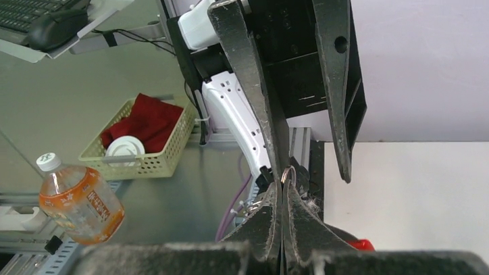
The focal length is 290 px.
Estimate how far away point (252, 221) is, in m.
0.094
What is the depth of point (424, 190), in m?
0.624
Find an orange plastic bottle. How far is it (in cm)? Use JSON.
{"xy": [79, 201], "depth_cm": 51.0}
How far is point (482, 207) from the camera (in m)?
0.575
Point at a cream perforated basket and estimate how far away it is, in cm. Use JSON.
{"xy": [157, 164], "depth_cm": 68.6}
